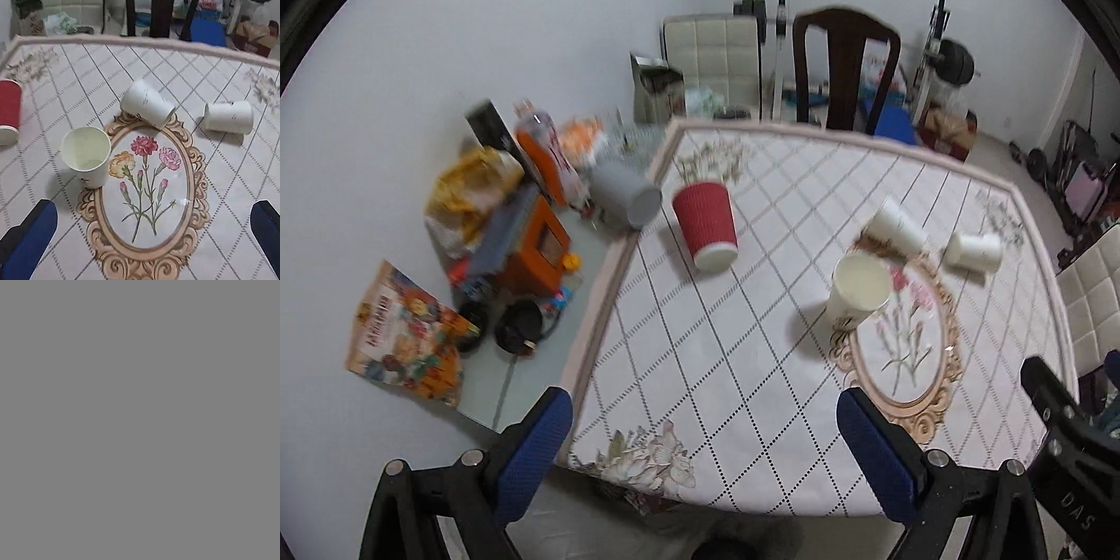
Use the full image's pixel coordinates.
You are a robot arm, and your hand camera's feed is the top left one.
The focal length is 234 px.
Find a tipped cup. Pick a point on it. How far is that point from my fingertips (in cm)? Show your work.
Where the fingertips would meet: at (155, 198), depth ≈ 12.9 cm
Tipped cup: at (147, 103), depth ≈ 42.1 cm
Forward = object depth - fingertip depth = 42.1 - 12.9 = 29.2 cm
Right of the fingertips ≈ -1.2 cm
Down from the fingertips ≈ -9.2 cm
Distance = √(forward² + right² + down²) = √(29.2² + (-1.2)² + (-9.2)²) = 30.6 cm
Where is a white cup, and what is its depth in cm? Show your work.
Location: (87, 160)
Opposite edges: (72, 171), (109, 137)
Apparent size = √((109 - 72)² + (171 - 137)²) = 50 px
Physical size ≈ 7.2 cm
Distance = focal length × physical size / apparent size = 234 × 7.2 / 50 = 33.7 cm
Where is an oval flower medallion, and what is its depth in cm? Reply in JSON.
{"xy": [150, 200], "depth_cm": 37.0}
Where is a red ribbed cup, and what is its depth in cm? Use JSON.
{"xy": [4, 112], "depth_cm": 36.7}
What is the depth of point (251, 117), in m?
0.420
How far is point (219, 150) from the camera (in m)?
0.443
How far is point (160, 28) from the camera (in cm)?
118.4
